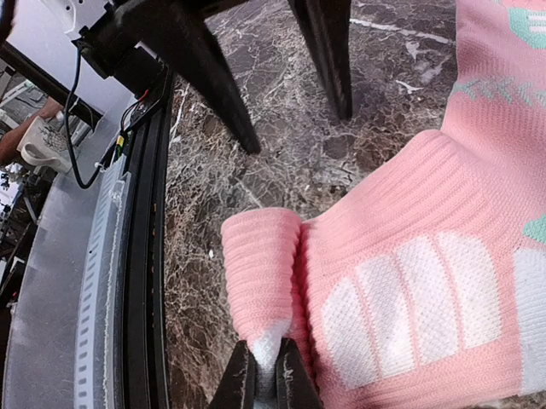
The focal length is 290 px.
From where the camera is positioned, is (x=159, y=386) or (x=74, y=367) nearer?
(x=159, y=386)

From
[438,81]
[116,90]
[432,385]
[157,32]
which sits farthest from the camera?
[116,90]

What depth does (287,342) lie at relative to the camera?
84 mm

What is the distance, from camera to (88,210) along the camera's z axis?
324 millimetres

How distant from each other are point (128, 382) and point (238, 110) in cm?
17.0

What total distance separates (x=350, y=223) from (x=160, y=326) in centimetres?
12.4

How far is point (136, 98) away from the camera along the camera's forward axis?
1.312 ft

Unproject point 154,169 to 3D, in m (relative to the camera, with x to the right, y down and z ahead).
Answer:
(-0.103, -0.033, 0.258)

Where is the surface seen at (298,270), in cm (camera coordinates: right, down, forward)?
(1.2, 2.4, 10.3)

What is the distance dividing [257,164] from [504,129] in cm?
13.1

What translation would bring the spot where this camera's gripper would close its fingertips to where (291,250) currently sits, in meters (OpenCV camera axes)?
(0.009, -0.036, 0.010)

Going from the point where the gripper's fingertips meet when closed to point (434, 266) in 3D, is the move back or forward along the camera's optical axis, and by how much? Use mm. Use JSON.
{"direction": "back", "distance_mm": 21}

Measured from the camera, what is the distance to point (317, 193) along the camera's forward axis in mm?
135

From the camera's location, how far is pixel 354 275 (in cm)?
8.8

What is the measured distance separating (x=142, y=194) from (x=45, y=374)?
231mm

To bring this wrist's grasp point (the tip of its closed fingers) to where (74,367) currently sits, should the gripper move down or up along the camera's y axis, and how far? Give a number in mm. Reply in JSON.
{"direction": "down", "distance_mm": 86}

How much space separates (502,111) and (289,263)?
9.6cm

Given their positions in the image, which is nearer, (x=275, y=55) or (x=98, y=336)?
(x=98, y=336)

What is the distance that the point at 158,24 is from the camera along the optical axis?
0.271ft

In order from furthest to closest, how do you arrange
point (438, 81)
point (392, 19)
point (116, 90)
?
1. point (116, 90)
2. point (392, 19)
3. point (438, 81)

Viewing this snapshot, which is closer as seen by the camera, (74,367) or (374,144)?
(374,144)

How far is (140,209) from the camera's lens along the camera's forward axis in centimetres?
23.5

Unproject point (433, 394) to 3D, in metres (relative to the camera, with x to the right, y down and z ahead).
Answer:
(0.048, 0.053, 0.061)

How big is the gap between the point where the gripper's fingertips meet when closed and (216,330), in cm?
4.5

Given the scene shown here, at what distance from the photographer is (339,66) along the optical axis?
4.03 inches

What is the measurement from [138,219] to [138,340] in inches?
4.13

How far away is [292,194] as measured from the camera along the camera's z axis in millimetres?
144
